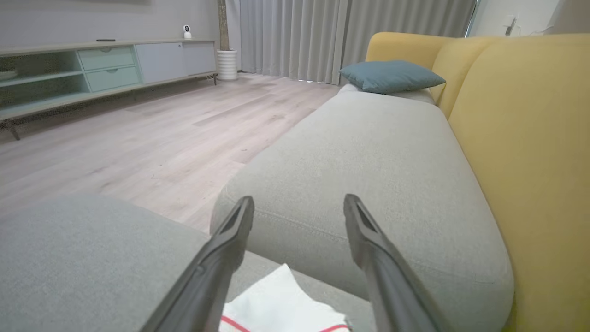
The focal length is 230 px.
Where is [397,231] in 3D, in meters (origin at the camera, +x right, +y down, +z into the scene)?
(0.169, 0.079, 0.376)

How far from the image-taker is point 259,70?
364.1 cm

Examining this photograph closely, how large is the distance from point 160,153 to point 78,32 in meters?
1.513

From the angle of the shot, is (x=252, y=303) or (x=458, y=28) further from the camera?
(x=458, y=28)

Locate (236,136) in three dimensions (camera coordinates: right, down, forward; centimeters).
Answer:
(-39.7, -32.2, 153.7)

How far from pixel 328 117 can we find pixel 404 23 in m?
2.793

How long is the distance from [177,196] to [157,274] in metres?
0.792

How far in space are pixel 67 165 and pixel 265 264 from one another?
1.420 meters

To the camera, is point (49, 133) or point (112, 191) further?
point (49, 133)

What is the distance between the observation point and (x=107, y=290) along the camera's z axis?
237 mm

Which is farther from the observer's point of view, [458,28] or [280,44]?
[280,44]

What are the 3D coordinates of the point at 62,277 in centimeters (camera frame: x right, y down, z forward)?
(-26.5, 10.7, 24.6)

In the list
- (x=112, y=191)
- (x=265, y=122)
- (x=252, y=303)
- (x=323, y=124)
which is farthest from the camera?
(x=265, y=122)

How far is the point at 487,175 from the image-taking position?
572 mm

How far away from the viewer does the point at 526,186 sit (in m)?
0.417

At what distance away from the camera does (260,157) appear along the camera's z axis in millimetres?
566

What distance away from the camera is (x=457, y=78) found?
1.133m

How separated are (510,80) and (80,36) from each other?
276.9 cm

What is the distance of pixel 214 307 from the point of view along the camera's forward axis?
0.066 meters

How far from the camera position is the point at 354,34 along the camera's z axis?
9.630 feet

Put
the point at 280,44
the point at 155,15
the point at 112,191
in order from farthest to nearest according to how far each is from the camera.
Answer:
the point at 280,44 → the point at 155,15 → the point at 112,191

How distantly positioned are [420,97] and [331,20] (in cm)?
232.9

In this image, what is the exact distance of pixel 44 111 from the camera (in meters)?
1.710
